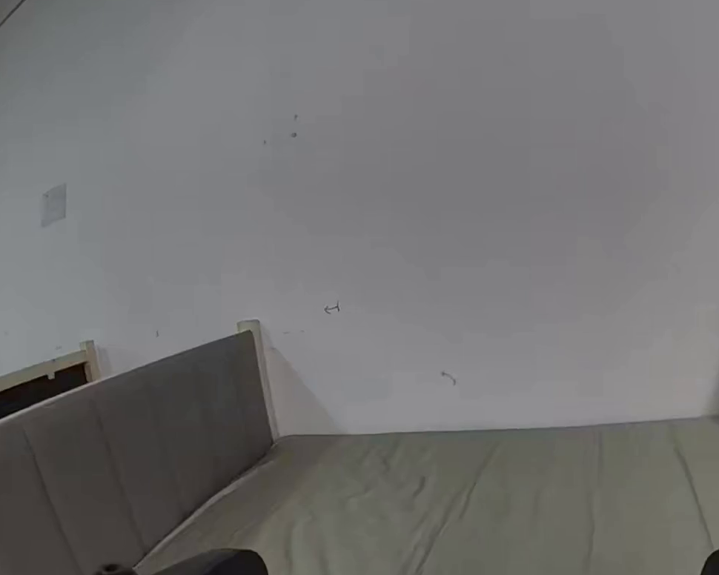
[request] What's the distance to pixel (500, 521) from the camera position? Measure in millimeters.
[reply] 665 mm, roughly.
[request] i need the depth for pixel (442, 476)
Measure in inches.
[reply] Around 35 in.
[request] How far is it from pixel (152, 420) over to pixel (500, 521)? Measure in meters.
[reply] 0.75 m or so.
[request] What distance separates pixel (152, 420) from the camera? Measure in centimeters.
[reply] Depth: 83 cm.
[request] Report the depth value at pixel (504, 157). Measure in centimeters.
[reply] The depth is 108 cm.
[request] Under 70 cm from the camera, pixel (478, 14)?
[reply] no
